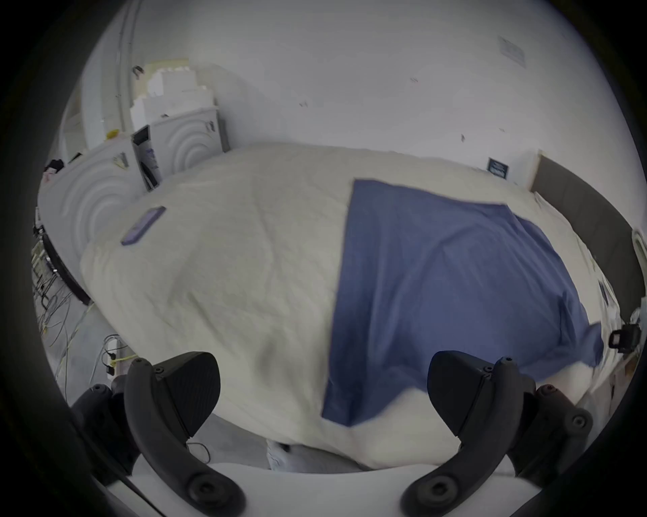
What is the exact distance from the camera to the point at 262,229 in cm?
32.9

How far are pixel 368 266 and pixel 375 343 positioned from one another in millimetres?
112

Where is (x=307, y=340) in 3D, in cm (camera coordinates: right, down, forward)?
(-1.7, 8.6, 18.9)

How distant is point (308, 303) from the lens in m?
0.222

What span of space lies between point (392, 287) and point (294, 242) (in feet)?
0.543

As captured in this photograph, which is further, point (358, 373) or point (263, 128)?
point (263, 128)

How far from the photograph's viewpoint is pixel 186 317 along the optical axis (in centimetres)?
19.9

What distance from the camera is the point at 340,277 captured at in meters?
0.250

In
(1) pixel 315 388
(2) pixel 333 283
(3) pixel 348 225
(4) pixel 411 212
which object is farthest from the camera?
(4) pixel 411 212

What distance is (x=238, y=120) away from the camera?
1045 millimetres

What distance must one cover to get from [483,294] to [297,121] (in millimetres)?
1277

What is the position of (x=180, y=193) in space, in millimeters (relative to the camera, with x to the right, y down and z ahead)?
(-475, -217, 490)

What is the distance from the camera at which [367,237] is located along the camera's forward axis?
310 mm

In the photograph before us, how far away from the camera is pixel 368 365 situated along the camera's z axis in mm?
170

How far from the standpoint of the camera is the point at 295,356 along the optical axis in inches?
6.93

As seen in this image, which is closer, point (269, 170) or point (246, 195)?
point (246, 195)

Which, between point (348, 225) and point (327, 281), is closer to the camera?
point (327, 281)

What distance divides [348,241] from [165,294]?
0.303 meters

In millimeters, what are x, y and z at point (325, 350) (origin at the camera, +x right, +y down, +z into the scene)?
(1, 93, 182)

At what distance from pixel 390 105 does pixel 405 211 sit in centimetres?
90.5

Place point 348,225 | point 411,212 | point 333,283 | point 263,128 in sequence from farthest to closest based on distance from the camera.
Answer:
point 263,128 → point 411,212 → point 348,225 → point 333,283

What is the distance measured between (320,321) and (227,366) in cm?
11.4

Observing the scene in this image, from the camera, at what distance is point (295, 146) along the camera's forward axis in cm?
92.9
